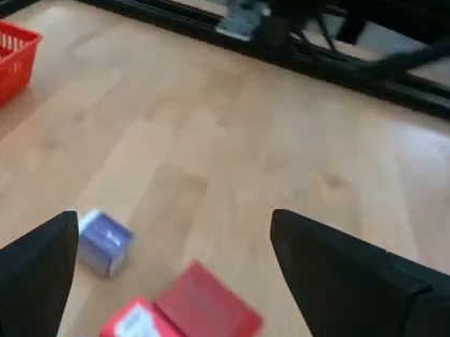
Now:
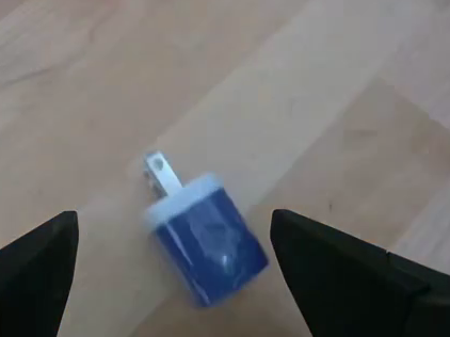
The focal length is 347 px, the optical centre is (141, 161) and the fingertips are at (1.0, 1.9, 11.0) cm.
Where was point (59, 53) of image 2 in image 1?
out of view
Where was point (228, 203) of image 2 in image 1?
[108, 217]
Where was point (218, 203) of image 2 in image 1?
[103, 216]
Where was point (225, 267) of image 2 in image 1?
[115, 241]
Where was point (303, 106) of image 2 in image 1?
[131, 183]
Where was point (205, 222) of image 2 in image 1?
[100, 225]
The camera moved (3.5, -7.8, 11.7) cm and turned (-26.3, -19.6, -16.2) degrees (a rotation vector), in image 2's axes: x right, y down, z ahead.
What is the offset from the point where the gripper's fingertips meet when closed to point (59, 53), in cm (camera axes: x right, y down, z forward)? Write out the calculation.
Match in image 1: out of view, so can't triangulate
Depth by eye: about 15.5 cm
Right of the camera = (x - centre x) * depth / focal length = (59 - 141) * 15.5 / 347 = -3.7 cm
Down from the camera = (y - centre y) * depth / focal length = (53 - 161) * 15.5 / 347 = -4.8 cm
From the fingertips = (right, down, depth) - fingertips = (-3.7, -4.8, 15.5) - (1.0, 1.9, 11.0) = (-4.7, -6.7, 4.5) cm
Between the fingers? no
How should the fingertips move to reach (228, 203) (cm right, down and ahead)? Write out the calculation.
Match in image 1: (108, 217)
Lens distortion: small
Corrected for the turn = (108, 217) rotated by (26.3, 19.6, 16.2) degrees = (239, 60)
Parallax in y = 60 - 203 = -143 px
Pixels from centre = 60 - 161 = -101 px
Depth = (focal length * move down - pixels from centre * move ahead) / parallax = (347 * (-7.8) - (-101) * 11.7) / (-143) = (-2706.6 - (-1181.7)) / (-143) = -1524.9 / (-143) = 10.7 cm
Right of the camera = (x - centre x) * depth / focal length = (228 - 141) * 10.7 / 347 = 2.7 cm
Down from the camera = (y - centre y) * depth / focal length = (203 - 161) * 10.7 / 347 = 1.3 cm
From the fingertips = (right, down, depth) - fingertips = (2.7, 1.3, 10.7) - (1.0, 1.9, 11.0) = (1.7, -0.6, -0.3) cm
Between the fingers? yes
